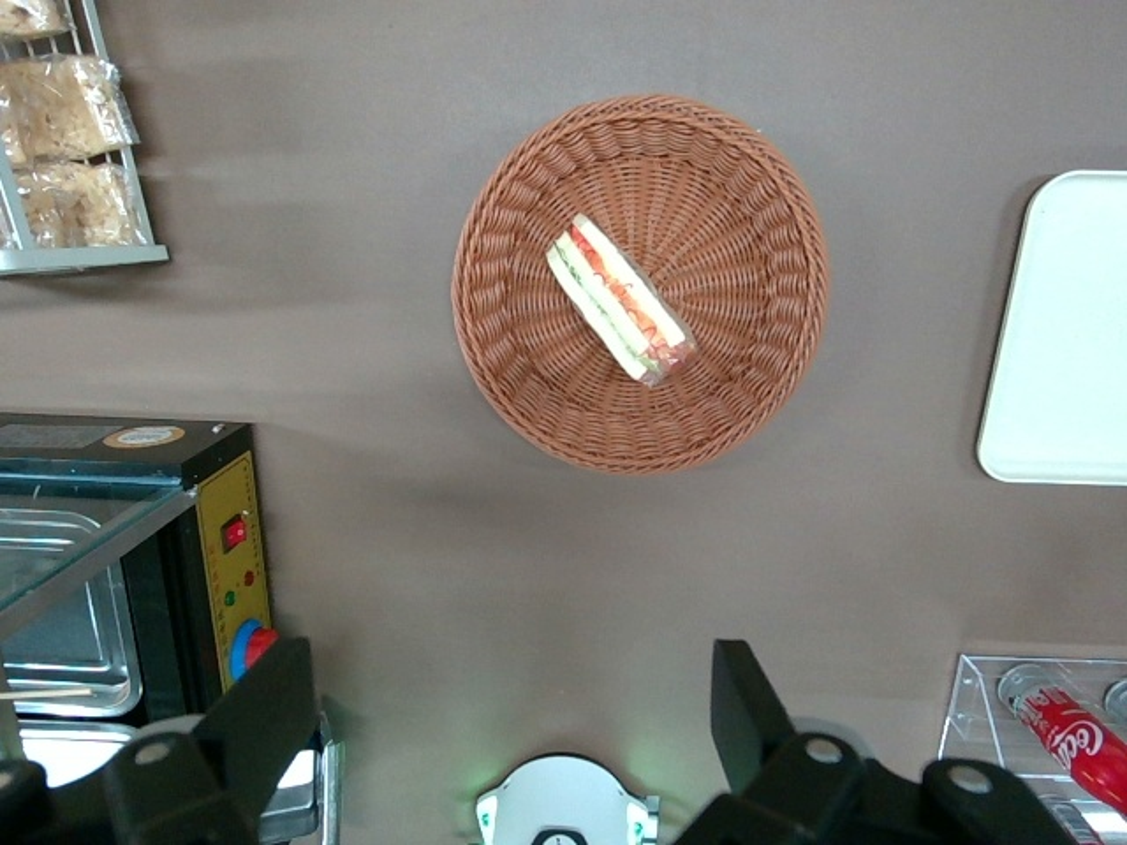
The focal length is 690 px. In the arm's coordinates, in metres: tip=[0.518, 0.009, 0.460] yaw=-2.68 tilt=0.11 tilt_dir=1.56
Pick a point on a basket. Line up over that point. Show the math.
Basket: at (511, 352)
Where the gripper would land: (576, 356)
Error right in the picture ~ -0.056 m
Error up in the picture ~ 0.004 m
Picture right, in the arm's axes = (cos(yaw), sin(yaw)) = (cos(-2.68), sin(-2.68)) = (-0.895, -0.445)
Picture up, in the arm's axes = (-sin(yaw), cos(yaw)) = (0.445, -0.895)
Move = error right * picture right + error up * picture up = -0.056 * (-0.895, -0.445) + 0.004 * (0.445, -0.895) = (0.052, 0.021) m
New position = tip + move = (0.518, 0.009) + (0.052, 0.021) = (0.570, 0.030) m
Distance to move = sqrt(0.052**2 + 0.021**2) = 0.056 m
Lined up before moving (within 0.02 m)? 0.056 >= 0.02, so no
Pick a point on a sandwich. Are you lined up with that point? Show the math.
Sandwich: at (615, 300)
Where the gripper would land: (576, 356)
Error right in the picture ~ 0.031 m
Error up in the picture ~ 0.055 m
Picture right, in the arm's axes = (cos(yaw), sin(yaw)) = (cos(-2.68), sin(-2.68)) = (-0.895, -0.445)
Picture up, in the arm's axes = (-sin(yaw), cos(yaw)) = (0.445, -0.895)
Move = error right * picture right + error up * picture up = 0.031 * (-0.895, -0.445) + 0.055 * (0.445, -0.895) = (-0.003, -0.063) m
New position = tip + move = (0.518, 0.009) + (-0.003, -0.063) = (0.515, -0.054) m
Distance to move = sqrt((-0.003)**2 + (-0.063)**2) = 0.063 m
Lined up (within 0.02 m)? 0.063 >= 0.02, so no
